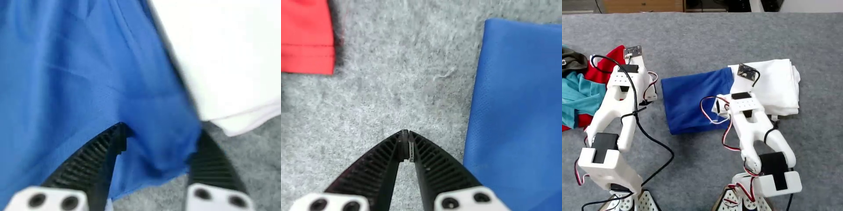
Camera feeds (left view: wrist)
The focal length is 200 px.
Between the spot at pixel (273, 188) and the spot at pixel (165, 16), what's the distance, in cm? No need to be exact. 12 centimetres
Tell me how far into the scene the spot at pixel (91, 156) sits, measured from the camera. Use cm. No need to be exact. 10 centimetres
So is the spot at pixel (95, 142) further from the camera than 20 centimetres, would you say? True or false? false
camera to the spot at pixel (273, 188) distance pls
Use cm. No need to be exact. 12 centimetres
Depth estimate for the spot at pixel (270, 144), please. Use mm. 117 millimetres
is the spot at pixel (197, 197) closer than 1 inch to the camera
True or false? false
